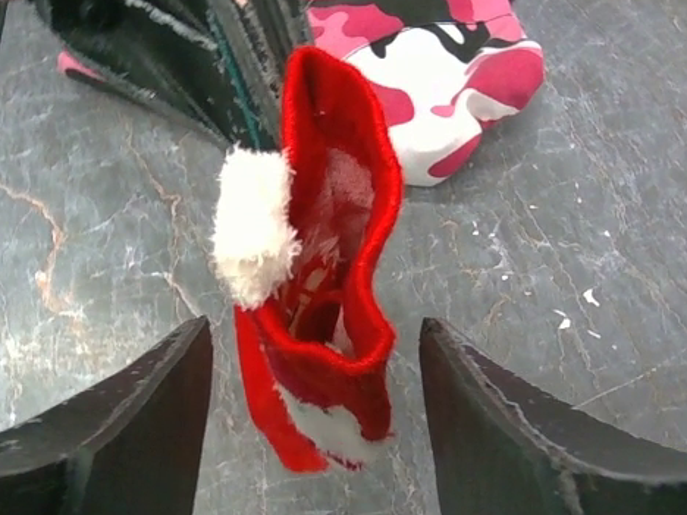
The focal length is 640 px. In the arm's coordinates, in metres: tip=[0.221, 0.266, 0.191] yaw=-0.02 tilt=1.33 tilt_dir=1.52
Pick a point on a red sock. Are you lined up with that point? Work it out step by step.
Red sock: pixel (310, 198)
Going straight down, the gripper lands at: (316, 330)
Offset right in the image ≈ -0.006 m
Offset up in the image ≈ 0.012 m
Image right, in the arm's axes = (cos(yaw), sin(yaw)) = (cos(-0.02), sin(-0.02)) = (1.000, -0.020)
Image up, in the arm's axes = (-sin(yaw), cos(yaw)) = (0.020, 1.000)
Move = offset right × image right + offset up × image up = -0.006 × (1.000, -0.020) + 0.012 × (0.020, 1.000) = (-0.006, 0.012) m
New position = tip + move = (0.221, 0.266) + (-0.006, 0.012) = (0.215, 0.278) m
Distance to move = √((-0.006)² + 0.012²) = 0.013 m
Lined up (within 0.02 m)? 0.013 < 0.02, so yes
